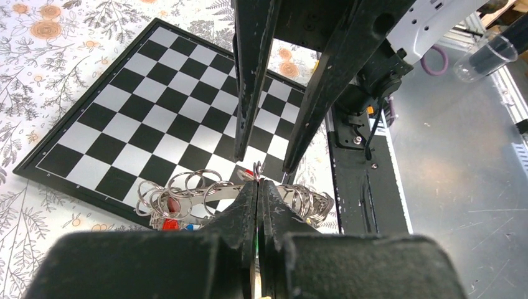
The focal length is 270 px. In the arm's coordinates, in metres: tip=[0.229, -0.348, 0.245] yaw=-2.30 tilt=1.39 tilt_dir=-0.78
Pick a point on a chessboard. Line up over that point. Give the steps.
Chessboard: at (146, 129)
Where the gripper would land: (220, 249)
Error right in the image ≈ -0.116 m
Error up in the image ≈ 0.150 m
Image right, in the arm's axes = (cos(yaw), sin(yaw)) = (cos(-2.30), sin(-2.30)) = (-0.666, -0.746)
Image up, in the arm's axes = (-sin(yaw), cos(yaw)) = (0.746, -0.666)
Move = error right · image right + error up · image up = -0.116 · (-0.666, -0.746) + 0.150 · (0.746, -0.666) = (0.189, -0.013) m
Target = tip + move = (0.229, -0.348) + (0.189, -0.013) = (0.418, -0.361) m
Length of the move = √(0.189² + (-0.013)²) = 0.189 m
Lined up already (within 0.02 m)? 0.189 ≥ 0.02, so no
